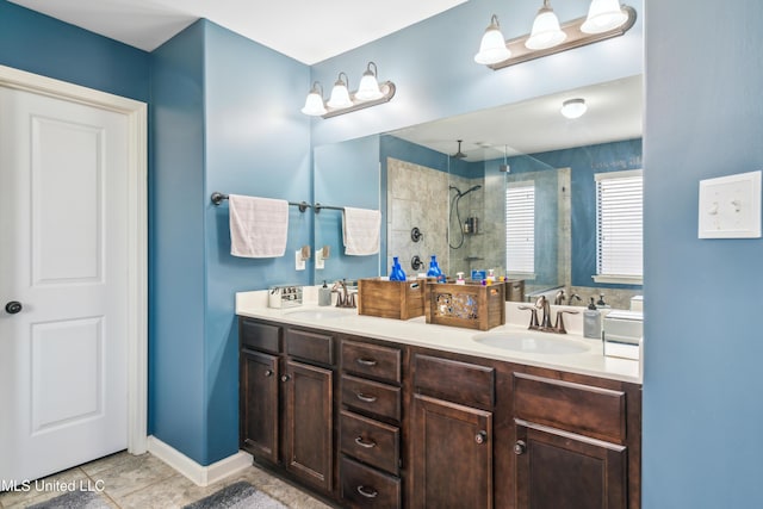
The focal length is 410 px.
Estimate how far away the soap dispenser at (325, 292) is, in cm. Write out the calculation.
Endpoints: (324, 281), (324, 306)
Actual span ≈ 16.3 cm
Span in pixels = 306 − 281 = 25 px
Distance from the camera = focal length × actual span ÷ span in pixels = 410 × 16.3 ÷ 25 = 267.3 cm
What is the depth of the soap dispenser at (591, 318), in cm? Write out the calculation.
Endpoints: (592, 297), (591, 338)
Actual span ≈ 17.0 cm
Span in pixels = √((592 − 591)² + (338 − 297)²) = 41 px
Distance from the camera = focal length × actual span ÷ span in pixels = 410 × 17.0 ÷ 41 = 170.0 cm
